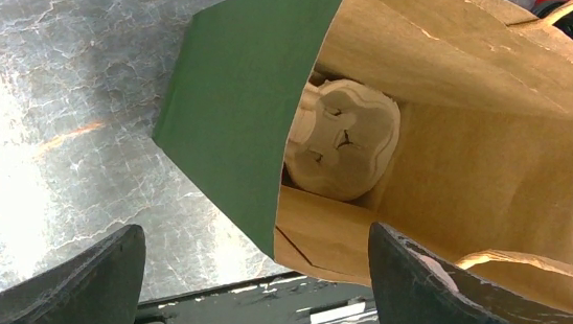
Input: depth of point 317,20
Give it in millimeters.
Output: Maybe 157mm.
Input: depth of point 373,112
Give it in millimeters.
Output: Maybe 426mm.
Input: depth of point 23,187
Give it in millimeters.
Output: Maybe 347mm.
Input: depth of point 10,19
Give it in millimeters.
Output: Maybe 325mm.
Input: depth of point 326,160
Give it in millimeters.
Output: Maybe 443mm.
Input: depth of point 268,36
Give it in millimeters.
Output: Maybe 197mm.
